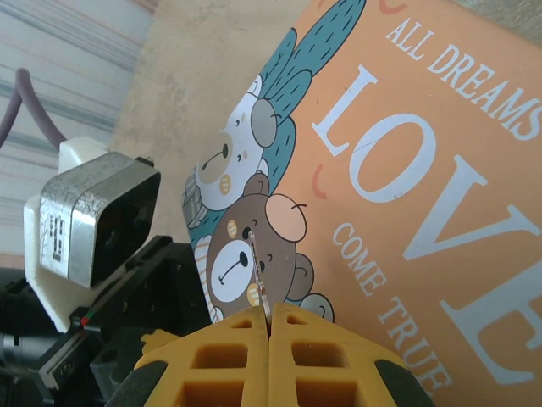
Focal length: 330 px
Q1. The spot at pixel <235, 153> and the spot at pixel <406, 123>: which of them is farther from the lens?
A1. the spot at pixel <235, 153>

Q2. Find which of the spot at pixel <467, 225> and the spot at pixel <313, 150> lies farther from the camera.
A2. the spot at pixel <313, 150>

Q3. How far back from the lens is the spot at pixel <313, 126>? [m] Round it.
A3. 0.11 m

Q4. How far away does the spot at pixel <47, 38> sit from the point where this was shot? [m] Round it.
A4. 0.51 m

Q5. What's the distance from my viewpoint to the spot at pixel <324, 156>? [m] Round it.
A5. 0.11 m

